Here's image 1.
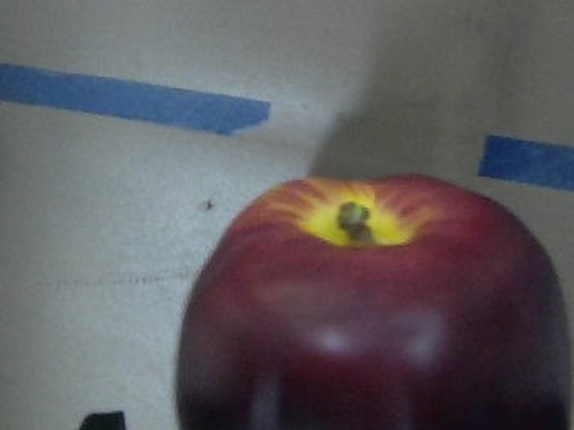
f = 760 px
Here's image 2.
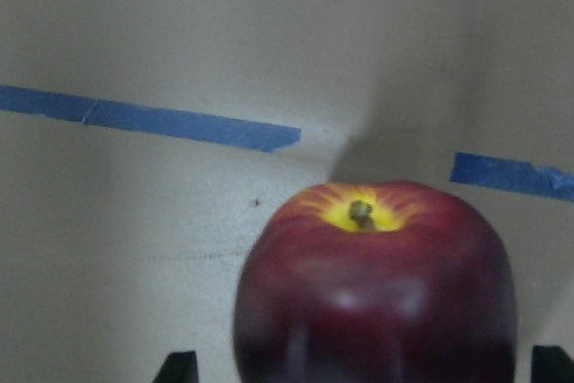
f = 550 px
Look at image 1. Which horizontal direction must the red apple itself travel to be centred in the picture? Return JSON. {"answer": "left"}
